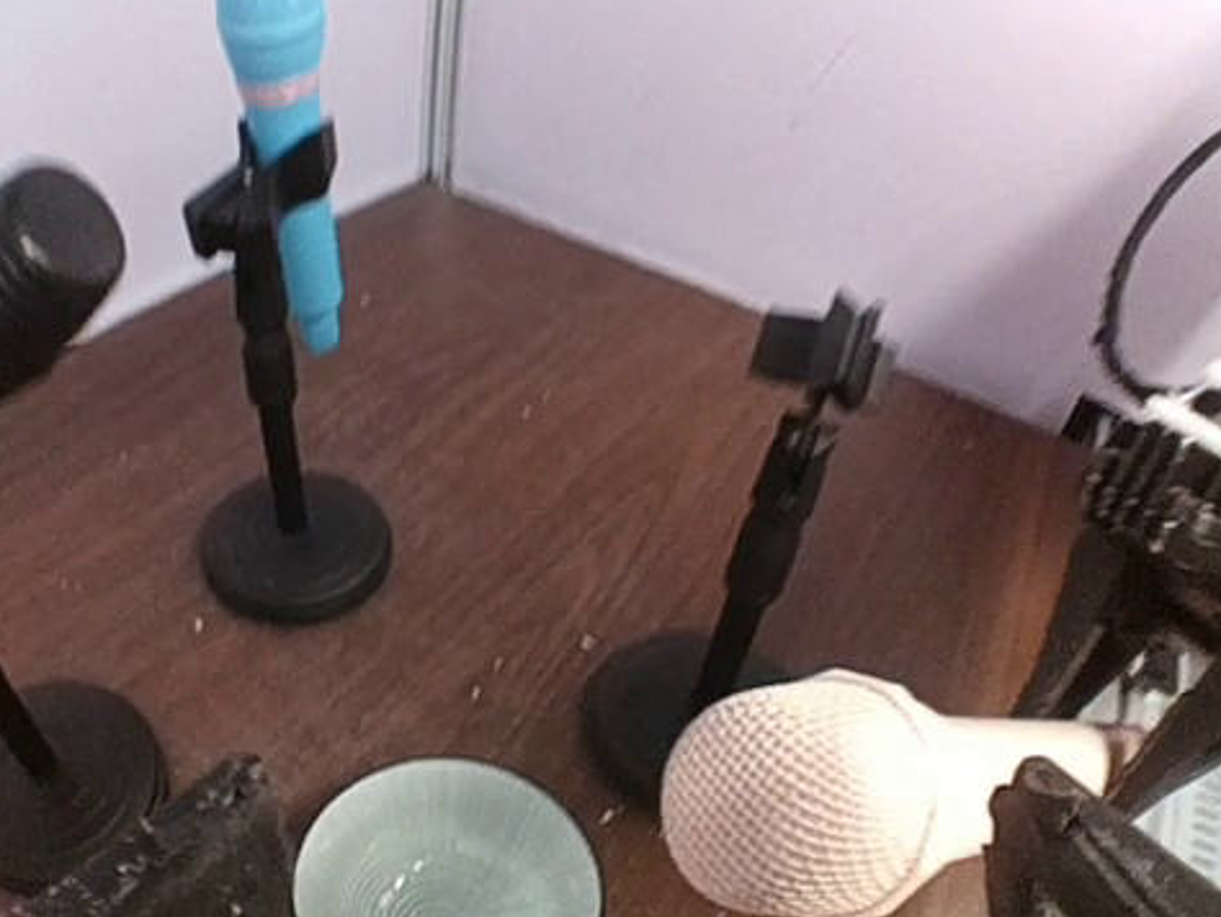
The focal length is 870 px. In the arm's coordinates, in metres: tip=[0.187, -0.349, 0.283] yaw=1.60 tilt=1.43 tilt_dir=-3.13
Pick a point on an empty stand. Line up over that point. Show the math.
Empty stand: at (784, 498)
Going straight down, the gripper lands: below the picture
Error right in the picture ≈ 0.066 m
Error up in the picture ≈ 0.182 m
Picture right, in the arm's axes = (cos(yaw), sin(yaw)) = (cos(1.60), sin(1.60)) = (-0.029, 1.000)
Picture up, in the arm's axes = (-sin(yaw), cos(yaw)) = (-1.000, -0.029)
Move = error right · picture right + error up · picture up = 0.066 · (-0.029, 1.000) + 0.182 · (-1.000, -0.029) = (-0.184, 0.061) m
Goal = tip + move = (0.187, -0.349) + (-0.184, 0.061) = (0.003, -0.288) m
Distance to move = √((-0.184)² + 0.061²) = 0.194 m
Lined up before the move (within 0.02 m)? 0.194 ≥ 0.02, so no
